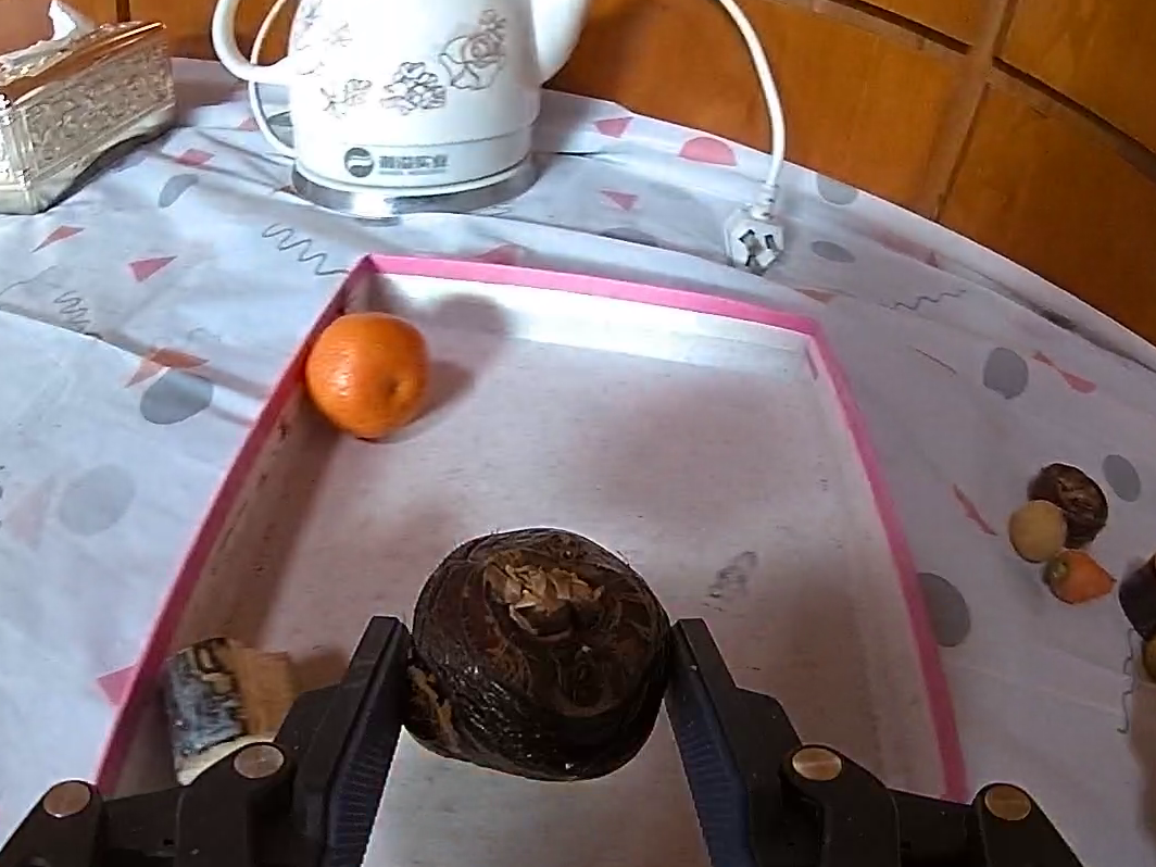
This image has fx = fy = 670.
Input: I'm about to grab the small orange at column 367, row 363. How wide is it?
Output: About 3.8 centimetres.
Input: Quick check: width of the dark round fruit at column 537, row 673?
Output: About 4.1 centimetres.
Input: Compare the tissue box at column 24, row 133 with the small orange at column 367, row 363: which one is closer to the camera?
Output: The small orange.
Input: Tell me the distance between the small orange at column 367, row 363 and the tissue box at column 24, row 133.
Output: About 35.2 centimetres.
